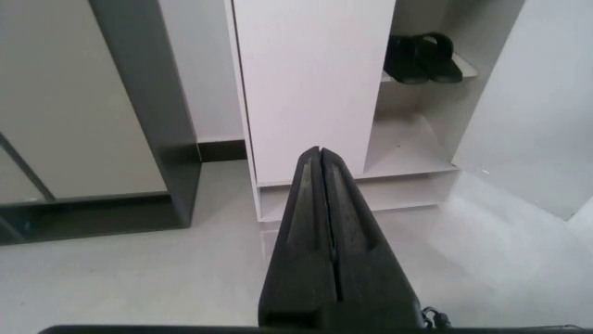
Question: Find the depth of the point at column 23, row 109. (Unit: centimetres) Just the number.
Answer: 51.9

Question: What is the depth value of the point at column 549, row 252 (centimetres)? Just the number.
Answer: 75.4

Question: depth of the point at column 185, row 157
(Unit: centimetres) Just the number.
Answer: 81.1

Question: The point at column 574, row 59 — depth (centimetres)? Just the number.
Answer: 49.9

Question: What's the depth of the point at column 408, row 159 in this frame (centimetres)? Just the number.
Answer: 77.2

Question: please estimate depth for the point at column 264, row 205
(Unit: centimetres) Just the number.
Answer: 81.5

